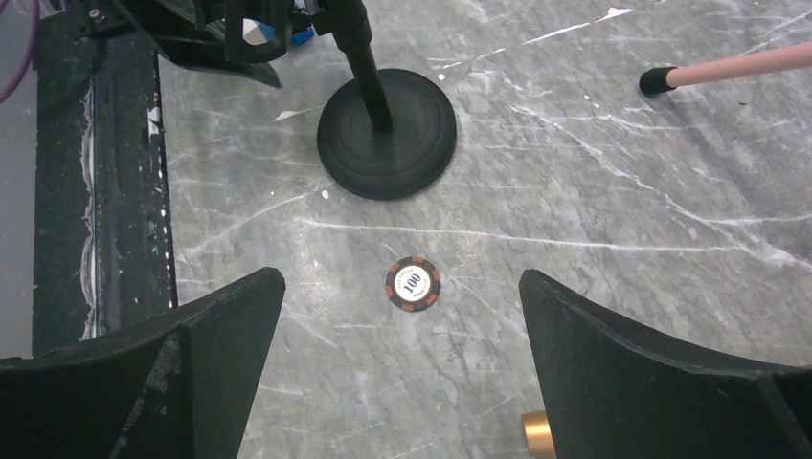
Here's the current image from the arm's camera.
1. Could you tell me whether the poker chip would fit into a gap 8 cm wide? (Y/N)
Y.
2. distance camera the poker chip
Report lengths in cm. Round it. Reply in plain English.
Depth: 31 cm.
